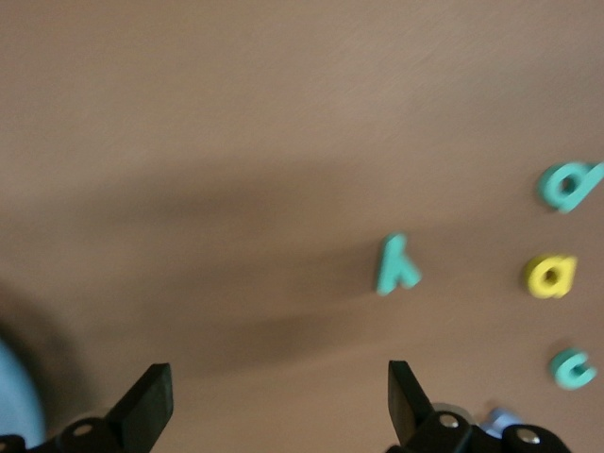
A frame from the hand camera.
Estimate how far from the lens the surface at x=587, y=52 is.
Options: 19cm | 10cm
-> 19cm
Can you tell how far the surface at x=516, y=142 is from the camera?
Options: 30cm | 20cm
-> 20cm
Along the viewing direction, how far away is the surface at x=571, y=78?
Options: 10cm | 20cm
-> 20cm
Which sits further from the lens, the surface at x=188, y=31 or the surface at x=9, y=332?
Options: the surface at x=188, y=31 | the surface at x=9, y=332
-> the surface at x=9, y=332
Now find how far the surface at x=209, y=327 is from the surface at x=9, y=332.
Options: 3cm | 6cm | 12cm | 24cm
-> 12cm
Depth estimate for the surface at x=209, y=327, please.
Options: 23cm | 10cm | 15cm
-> 23cm
